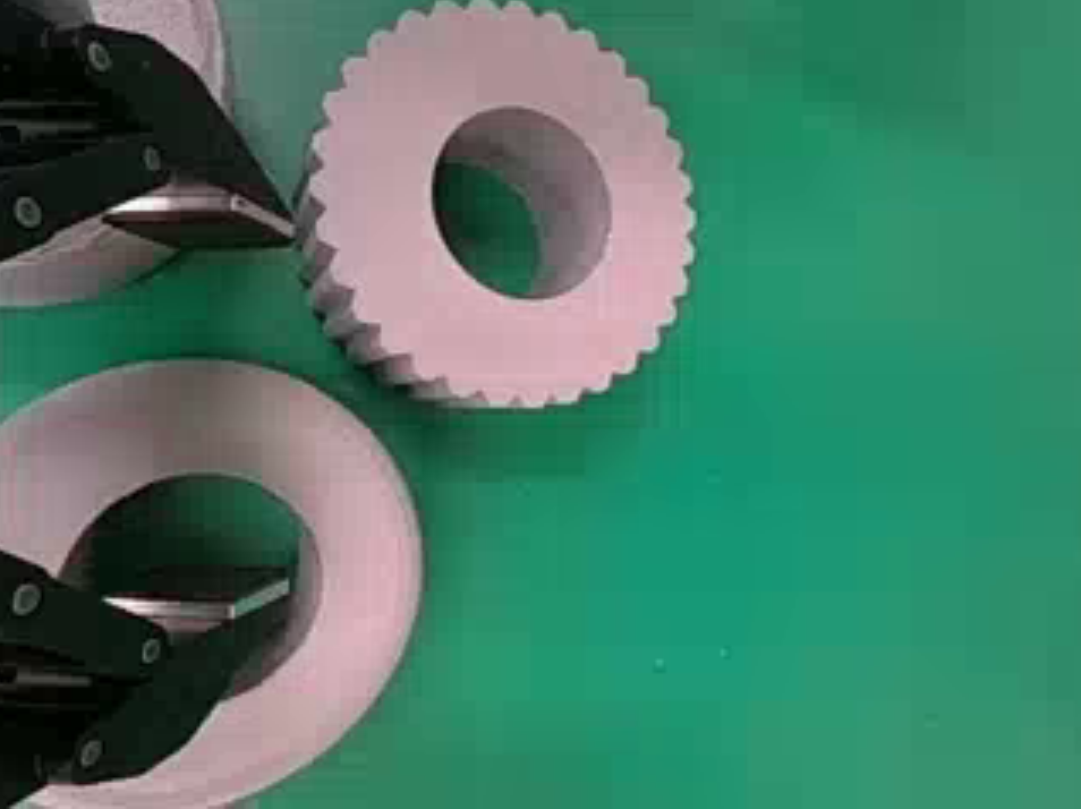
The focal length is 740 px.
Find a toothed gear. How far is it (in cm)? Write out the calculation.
Position in the image: (487, 86)
Opposite edges: (304, 203), (688, 203)
Size in pixels = 688 - 304 = 384 px
Real size ≈ 10.4 cm
Depth = focal length * real size / size in pixels = 740 * 10.4 / 384 = 20.0 cm
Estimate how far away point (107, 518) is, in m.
0.187
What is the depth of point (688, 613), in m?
0.271
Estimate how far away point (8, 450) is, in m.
0.138
